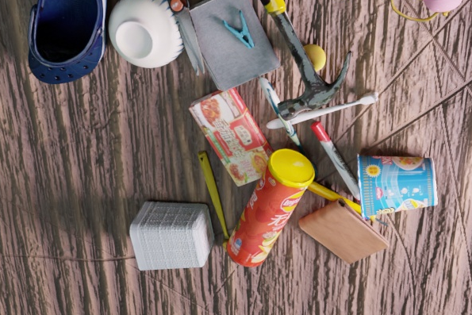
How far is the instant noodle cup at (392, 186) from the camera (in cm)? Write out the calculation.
Edge pixels: (359, 185), (436, 185)
Real span parallel to the image plane ~ 11.3 cm
Span in the image = 436 - 359 = 77 px
Focal length ~ 730 px
Distance = focal length * real span / span in the image = 730 * 11.3 / 77 = 107.1 cm
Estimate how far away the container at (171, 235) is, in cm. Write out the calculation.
Edge pixels: (129, 235), (213, 235)
Real span parallel to the image plane ~ 13.8 cm
Span in the image = 213 - 129 = 84 px
Distance = focal length * real span / span in the image = 730 * 13.8 / 84 = 119.9 cm
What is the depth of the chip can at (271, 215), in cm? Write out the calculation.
Edge pixels: (300, 152), (244, 266)
Real span parallel to the image plane ~ 19.6 cm
Span in the image = sqrt((300 - 244)**2 + (266 - 152)**2) = 127 px
Distance = focal length * real span / span in the image = 730 * 19.6 / 127 = 112.7 cm
